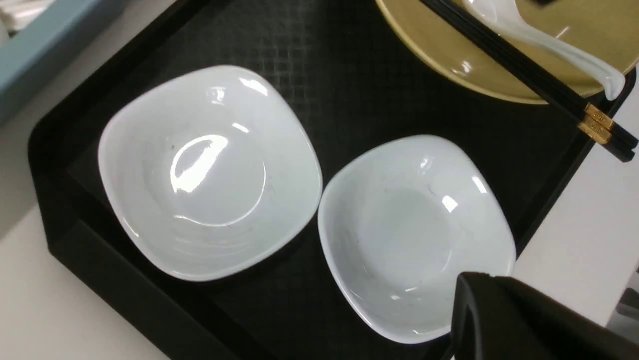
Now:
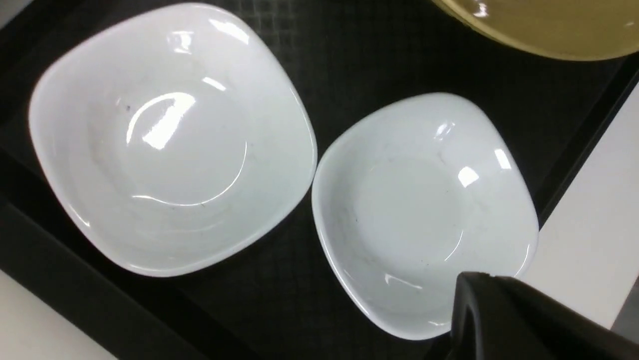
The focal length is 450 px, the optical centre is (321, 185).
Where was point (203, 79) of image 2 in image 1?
[233, 124]
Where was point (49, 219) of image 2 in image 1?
[108, 234]
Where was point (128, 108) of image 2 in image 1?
[172, 147]
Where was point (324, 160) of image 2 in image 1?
[327, 190]
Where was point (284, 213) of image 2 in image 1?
[295, 231]
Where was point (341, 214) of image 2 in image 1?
[343, 235]
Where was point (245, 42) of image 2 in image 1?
[266, 95]
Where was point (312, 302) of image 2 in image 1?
[319, 311]
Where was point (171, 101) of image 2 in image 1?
[208, 142]
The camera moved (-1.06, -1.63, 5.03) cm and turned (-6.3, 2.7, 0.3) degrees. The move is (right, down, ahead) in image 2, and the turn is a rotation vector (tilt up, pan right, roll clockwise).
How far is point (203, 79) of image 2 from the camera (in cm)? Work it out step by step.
Match in image 1: (233, 124)
Lens distortion: small
With the camera's turn undone = (233, 124) rotated by (6.3, -2.7, -0.3) degrees = (208, 72)
Shift in y = 72 − 79 = -7 px, too small to triangulate
Estimated depth ≈ 24.5 cm
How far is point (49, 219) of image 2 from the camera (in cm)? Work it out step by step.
Match in image 1: (108, 234)
Lens distortion: small
With the camera's turn undone = (108, 234) rotated by (6.3, -2.7, -0.3) degrees = (83, 186)
Shift in x = 83 − 49 = 34 px
Pixels from centre = 83 − 321 = -238 px
Depth = (focal length × move right − pixels from centre × move ahead) / shift = (450 × (-1.06) − (-238) × 5.03) / 34 = (-477 − (-1197.14)) / 34 = 720.14 / 34 = 21.2 cm
